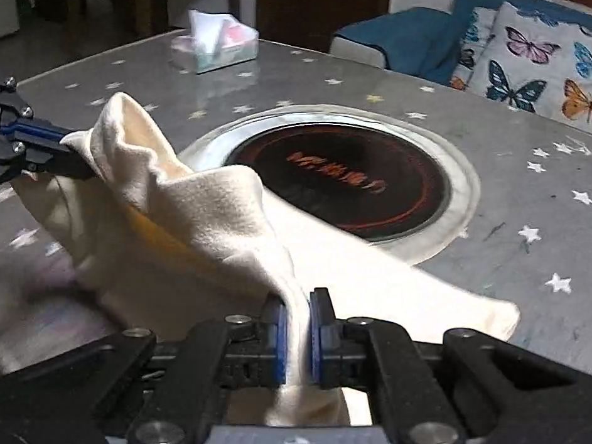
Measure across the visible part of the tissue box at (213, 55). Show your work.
Physical size: about 14.6 cm
Edges: (171, 53), (256, 57)
Size in pixels = sqrt((256 - 171)^2 + (57 - 53)^2) = 85 px
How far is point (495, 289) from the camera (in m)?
0.339
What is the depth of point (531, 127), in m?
0.605
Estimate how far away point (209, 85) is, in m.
0.686
